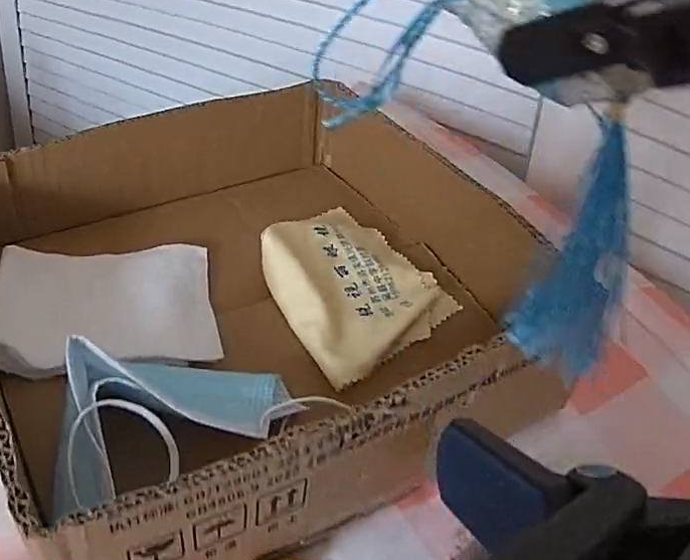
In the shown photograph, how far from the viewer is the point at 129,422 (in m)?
0.303

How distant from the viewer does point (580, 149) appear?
0.518 meters

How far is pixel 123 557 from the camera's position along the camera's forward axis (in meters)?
0.230

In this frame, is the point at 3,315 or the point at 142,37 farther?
the point at 142,37

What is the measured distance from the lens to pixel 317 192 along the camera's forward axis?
48.4cm

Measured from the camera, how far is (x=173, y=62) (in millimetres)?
774

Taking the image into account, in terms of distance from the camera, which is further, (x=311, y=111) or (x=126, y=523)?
(x=311, y=111)

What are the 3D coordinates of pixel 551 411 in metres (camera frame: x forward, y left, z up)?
(0.356, -0.103, -0.064)

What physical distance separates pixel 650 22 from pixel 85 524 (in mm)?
202

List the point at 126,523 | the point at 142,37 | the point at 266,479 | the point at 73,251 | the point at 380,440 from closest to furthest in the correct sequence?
the point at 126,523 < the point at 266,479 < the point at 380,440 < the point at 73,251 < the point at 142,37

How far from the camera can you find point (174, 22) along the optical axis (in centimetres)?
74.3

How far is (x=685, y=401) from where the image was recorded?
1.232ft

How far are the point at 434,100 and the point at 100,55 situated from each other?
0.446 meters

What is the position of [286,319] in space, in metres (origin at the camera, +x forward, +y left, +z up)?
(0.373, 0.029, -0.019)

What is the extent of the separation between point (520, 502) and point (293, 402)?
224 millimetres

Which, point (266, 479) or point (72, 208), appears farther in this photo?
point (72, 208)

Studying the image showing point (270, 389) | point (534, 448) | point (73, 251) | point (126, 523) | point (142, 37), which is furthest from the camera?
point (142, 37)

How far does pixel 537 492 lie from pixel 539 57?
0.354ft

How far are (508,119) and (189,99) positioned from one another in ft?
1.210

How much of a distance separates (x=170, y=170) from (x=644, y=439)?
313mm

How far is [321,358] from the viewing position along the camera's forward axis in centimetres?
35.1

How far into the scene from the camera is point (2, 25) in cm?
91.6

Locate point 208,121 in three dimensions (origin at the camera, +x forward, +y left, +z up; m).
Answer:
(0.443, 0.081, 0.097)
